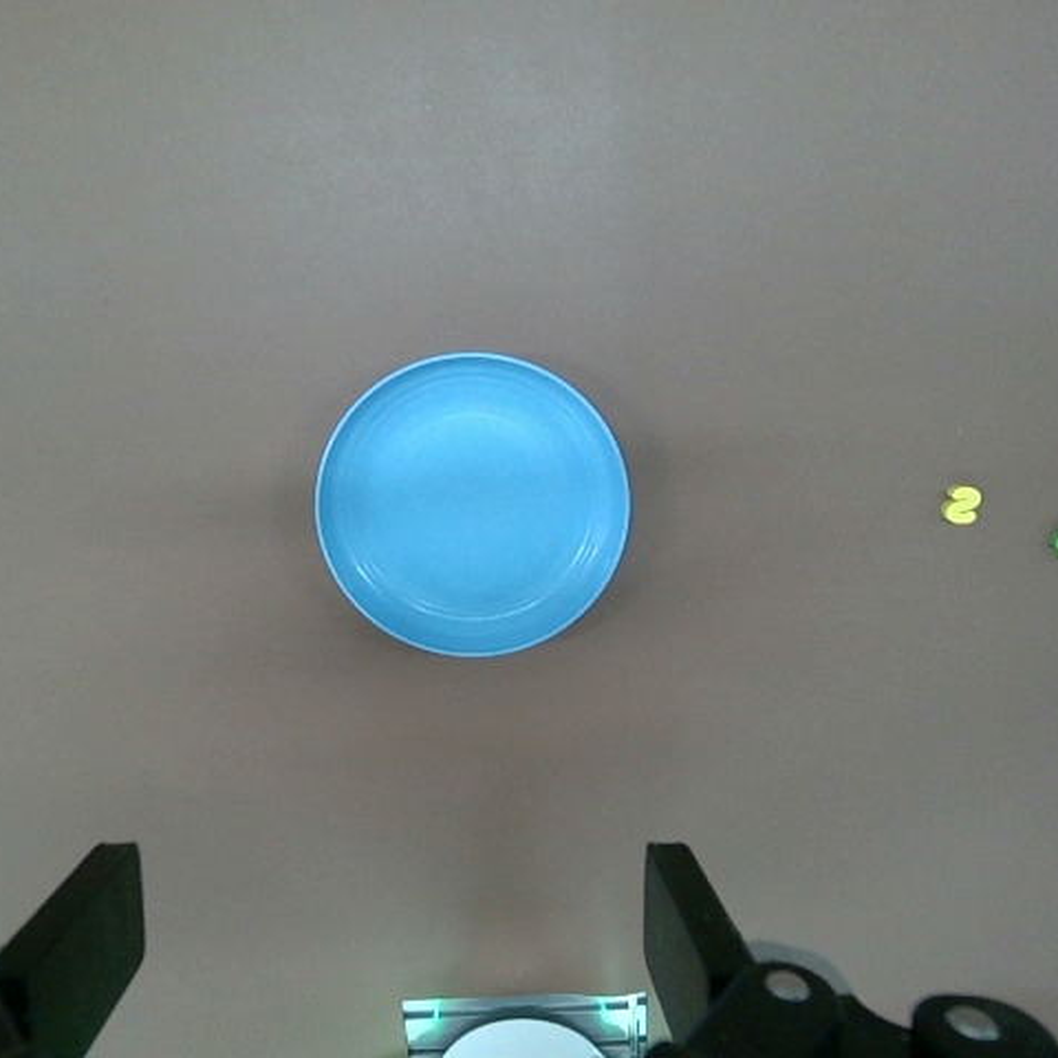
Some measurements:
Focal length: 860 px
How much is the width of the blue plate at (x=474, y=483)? 0.195 m
